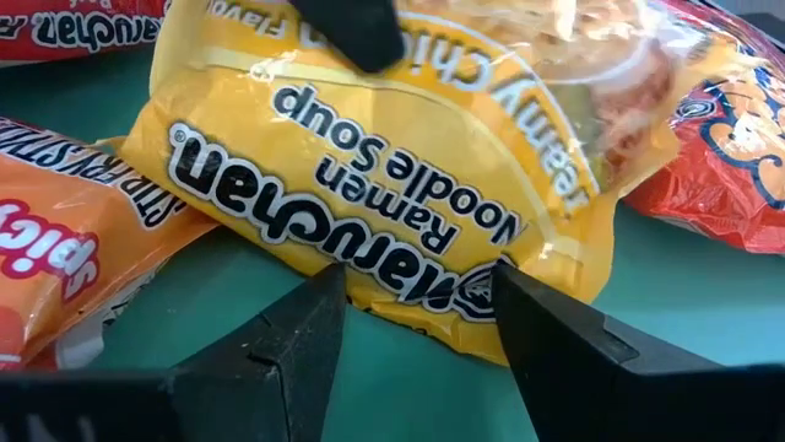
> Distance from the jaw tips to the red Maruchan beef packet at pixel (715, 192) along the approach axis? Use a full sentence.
The remaining forward travel before the fingers are even with the red Maruchan beef packet at pixel (715, 192) is 2.1 cm.
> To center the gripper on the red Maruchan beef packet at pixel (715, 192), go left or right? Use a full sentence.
With respect to the fingers, the red Maruchan beef packet at pixel (715, 192) is located on the right.
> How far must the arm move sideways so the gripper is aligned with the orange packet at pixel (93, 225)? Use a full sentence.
Measured left/right from the fingertips, the orange packet at pixel (93, 225) sits 7.5 cm to the left.
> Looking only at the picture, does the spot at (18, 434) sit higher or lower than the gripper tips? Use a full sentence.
The spot at (18, 434) is lower in the picture.
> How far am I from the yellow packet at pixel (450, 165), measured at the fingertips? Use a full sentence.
The separation between the fingertips and the yellow packet at pixel (450, 165) measures 3.5 cm.
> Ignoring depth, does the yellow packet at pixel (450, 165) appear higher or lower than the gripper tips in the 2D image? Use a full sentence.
The yellow packet at pixel (450, 165) is higher in the 2D image.
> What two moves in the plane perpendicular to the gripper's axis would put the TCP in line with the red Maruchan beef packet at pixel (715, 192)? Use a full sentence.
The gripper should go 8.9 cm to the right and 2.2 cm up.
